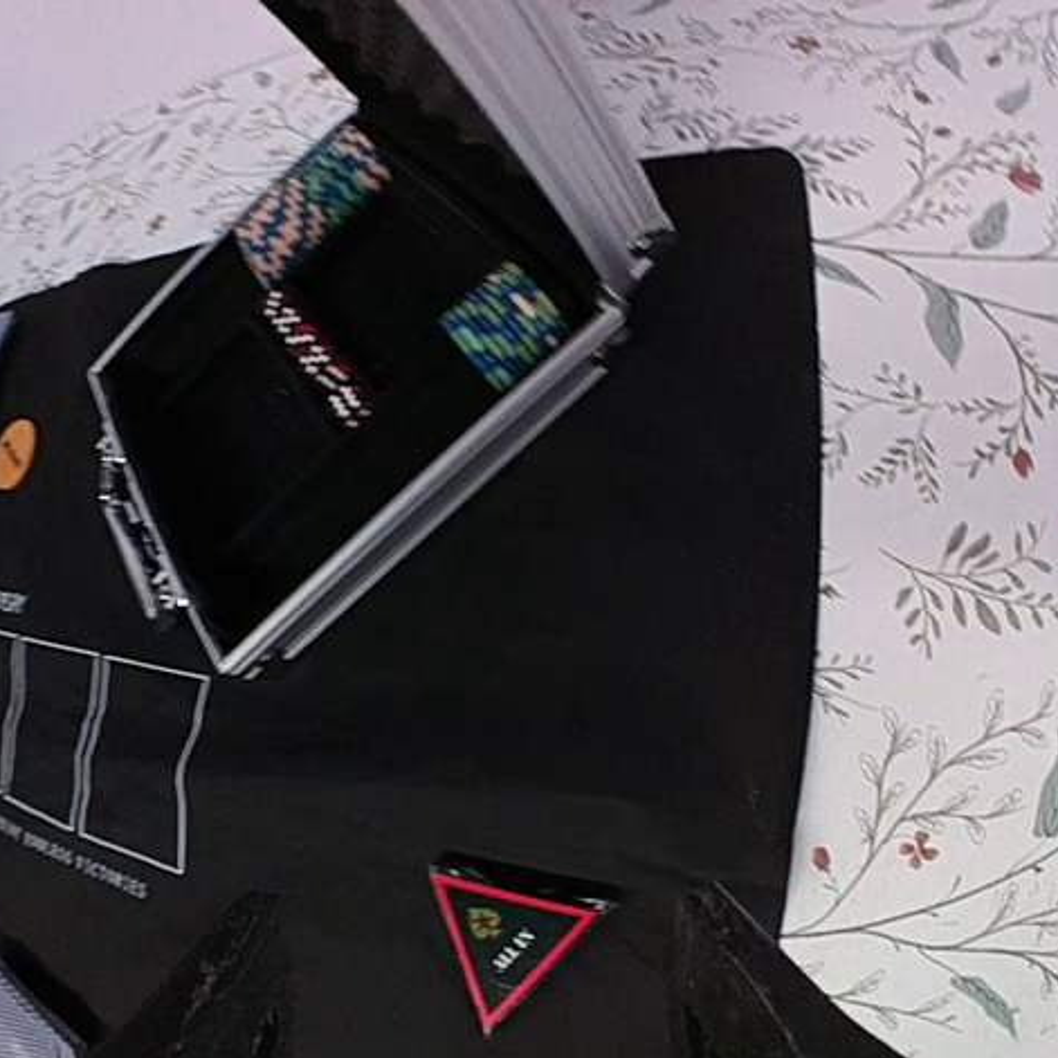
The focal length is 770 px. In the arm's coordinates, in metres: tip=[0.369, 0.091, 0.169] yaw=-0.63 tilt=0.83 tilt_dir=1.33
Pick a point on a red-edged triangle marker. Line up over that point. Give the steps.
Red-edged triangle marker: at (513, 937)
Where the gripper would land: (666, 827)
Gap right in the picture ≈ -0.053 m
Gap up in the picture ≈ -0.037 m
Picture right, in the arm's axes = (cos(yaw), sin(yaw)) = (cos(-0.63), sin(-0.63)) = (0.808, -0.589)
Picture up, in the arm's axes = (-sin(yaw), cos(yaw)) = (0.589, 0.808)
Move = gap right * picture right + gap up * picture up = -0.053 * (0.808, -0.589) + (-0.037) * (0.589, 0.808) = (-0.065, 0.001) m
Target = tip + move = (0.369, 0.091) + (-0.065, 0.001) = (0.304, 0.092) m
Length of the move = sqrt((-0.065)^2 + 0.001^2) = 0.065 m
Lined up before moving (within 0.02 m)? 0.065 >= 0.02, so no
